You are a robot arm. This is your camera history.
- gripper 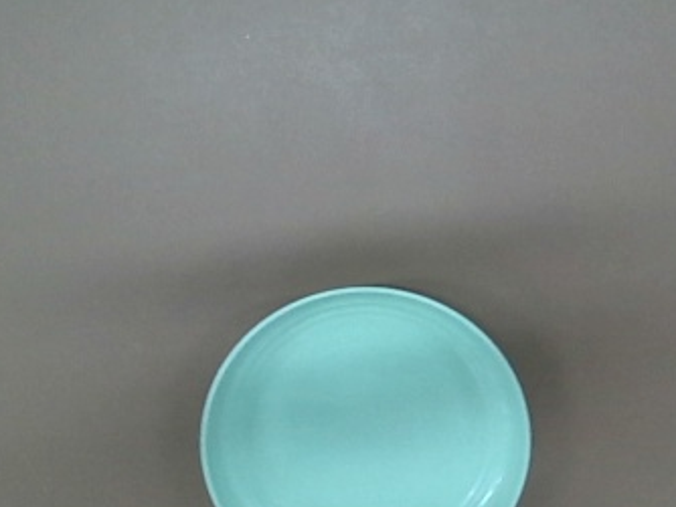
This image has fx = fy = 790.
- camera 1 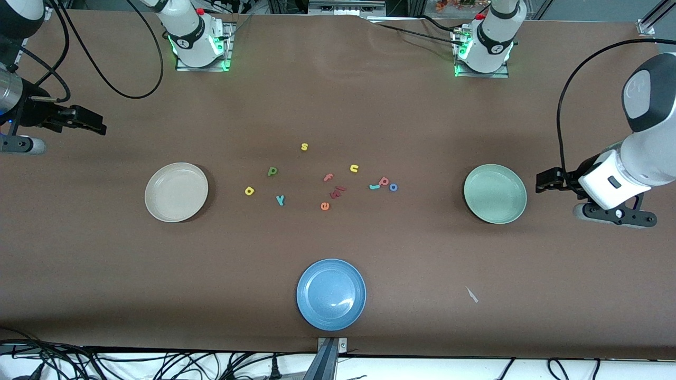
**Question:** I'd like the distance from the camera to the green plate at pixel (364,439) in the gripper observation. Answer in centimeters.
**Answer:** 49.2

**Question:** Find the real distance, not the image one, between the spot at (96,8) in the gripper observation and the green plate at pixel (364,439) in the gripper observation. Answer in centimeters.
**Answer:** 30.3

